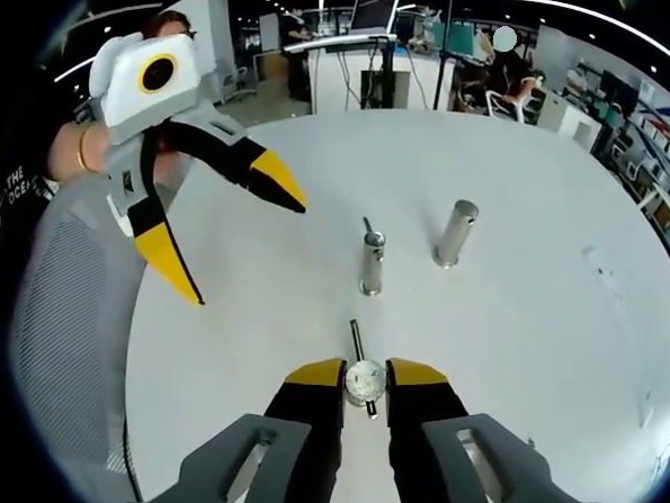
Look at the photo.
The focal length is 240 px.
Input: What's the z-distance of the spot at pixel x=226, y=243 from the camera?
Output: 23.9 cm.
Input: How long would a straight line from the spot at pixel x=400, y=371 to the spot at pixel x=226, y=243 be?
Output: 21.5 cm.
Input: Figure out whether the spot at pixel x=511, y=337 or the spot at pixel x=202, y=323 is nearer the camera.
Output: The spot at pixel x=511, y=337.
Input: Which is at less depth: the spot at pixel x=499, y=352 or the spot at pixel x=367, y=56?
Output: The spot at pixel x=499, y=352.
Input: Give me the depth of the spot at pixel x=400, y=371.
Output: 9.3 cm.
Input: i need the depth for the spot at pixel x=359, y=392
Output: 8.9 cm.
Input: Report the point-to-point distance between the spot at pixel x=499, y=352 and the spot at pixel x=367, y=56.
Output: 192.5 cm.
